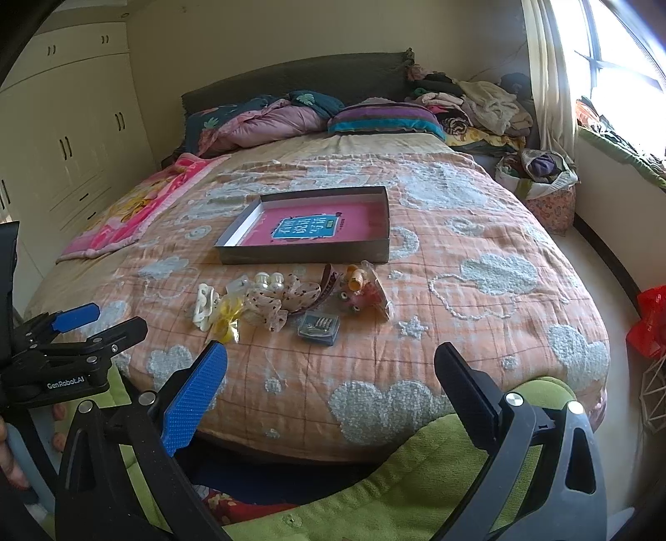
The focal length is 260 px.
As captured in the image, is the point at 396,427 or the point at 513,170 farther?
the point at 513,170

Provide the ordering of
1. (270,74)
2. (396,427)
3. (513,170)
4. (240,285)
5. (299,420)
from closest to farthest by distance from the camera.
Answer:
(396,427), (299,420), (240,285), (513,170), (270,74)

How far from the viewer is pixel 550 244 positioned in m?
0.373

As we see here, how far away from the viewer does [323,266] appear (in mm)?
403

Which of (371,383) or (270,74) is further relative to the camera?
(270,74)

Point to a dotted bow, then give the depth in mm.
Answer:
(271, 304), 315 mm

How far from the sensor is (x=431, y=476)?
0.530ft

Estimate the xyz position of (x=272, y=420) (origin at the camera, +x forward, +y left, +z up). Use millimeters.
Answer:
(263, 70, -175)

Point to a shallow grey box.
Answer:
(381, 208)

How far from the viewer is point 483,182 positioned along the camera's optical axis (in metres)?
0.606

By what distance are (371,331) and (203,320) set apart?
0.245 m

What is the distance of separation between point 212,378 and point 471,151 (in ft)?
6.186

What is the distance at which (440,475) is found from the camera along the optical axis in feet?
0.518

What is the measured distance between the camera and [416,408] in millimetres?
237

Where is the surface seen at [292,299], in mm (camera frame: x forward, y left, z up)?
(317, 49, -32)

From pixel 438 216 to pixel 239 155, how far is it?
1.250 metres

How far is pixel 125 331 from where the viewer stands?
12.8cm

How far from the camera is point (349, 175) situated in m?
0.725

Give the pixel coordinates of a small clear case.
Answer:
(319, 327)

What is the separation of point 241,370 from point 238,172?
0.873 m

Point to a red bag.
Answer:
[649,321]
